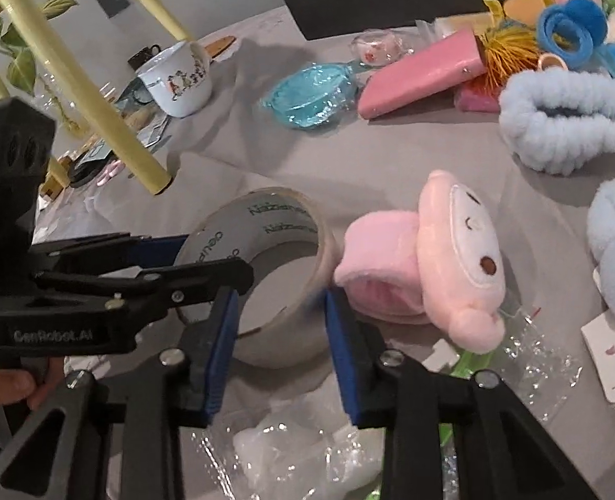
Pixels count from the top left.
Compare point 311,13 with point 540,129: which one is closer to the camera?
Point 540,129.

Point 381,296 is how far from the camera in inches?
4.8 inches.

From the camera, how far is point 335,273 in inches?
5.1 inches.

